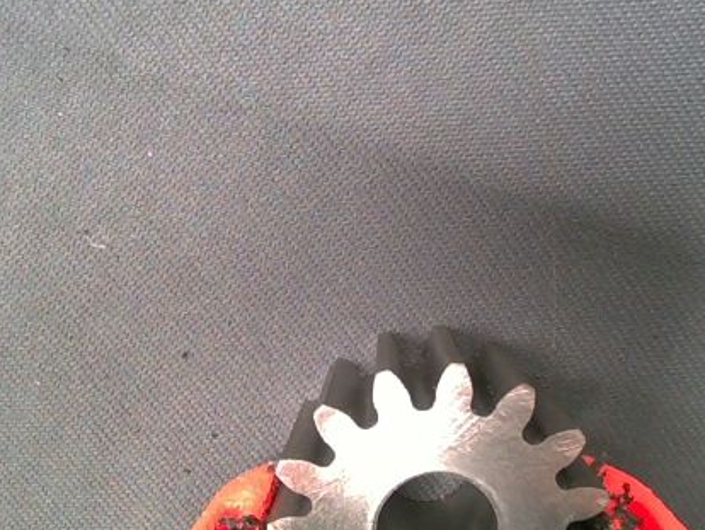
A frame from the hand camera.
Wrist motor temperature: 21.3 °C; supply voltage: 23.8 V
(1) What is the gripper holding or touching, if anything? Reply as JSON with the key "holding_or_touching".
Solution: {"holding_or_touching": "silver metal gear"}
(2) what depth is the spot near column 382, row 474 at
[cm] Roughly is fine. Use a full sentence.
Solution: From the viewpoint of this photo, the spot near column 382, row 474 is 7 centimetres away.
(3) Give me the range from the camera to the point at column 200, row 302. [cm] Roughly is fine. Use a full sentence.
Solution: The point at column 200, row 302 sits 10 centimetres from the camera.
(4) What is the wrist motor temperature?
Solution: The wrist motor temperature is 21.3 °C.
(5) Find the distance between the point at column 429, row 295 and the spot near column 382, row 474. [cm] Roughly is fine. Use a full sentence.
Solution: The vector from the point at column 429, row 295 to the spot near column 382, row 474 has a length of 3 centimetres.
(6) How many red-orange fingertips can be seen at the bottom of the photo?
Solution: Two fingertips
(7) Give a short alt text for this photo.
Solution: Silver metal gear between red-orange gripper fingers
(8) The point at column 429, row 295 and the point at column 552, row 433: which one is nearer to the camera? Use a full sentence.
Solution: Measured from the camera, the closer of the point at column 429, row 295 and the point at column 552, row 433 is the point at column 552, row 433.
